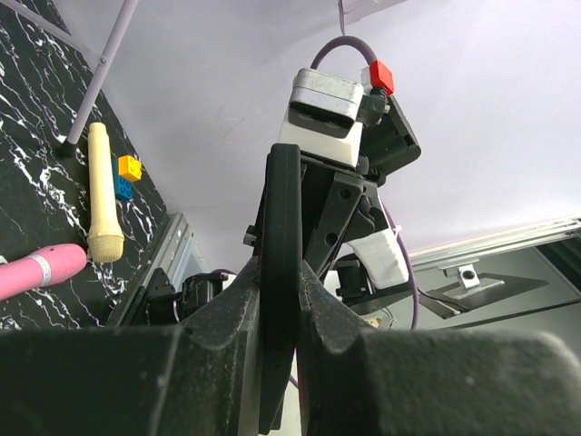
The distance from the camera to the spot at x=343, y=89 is 21.1 centimetres.
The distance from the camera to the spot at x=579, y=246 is 275.5 centimetres.
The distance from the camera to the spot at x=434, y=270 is 91.6 centimetres.
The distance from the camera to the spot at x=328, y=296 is 9.9 centimetres.
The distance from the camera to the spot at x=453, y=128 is 71.7 centimetres.
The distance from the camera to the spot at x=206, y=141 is 73.6 centimetres.
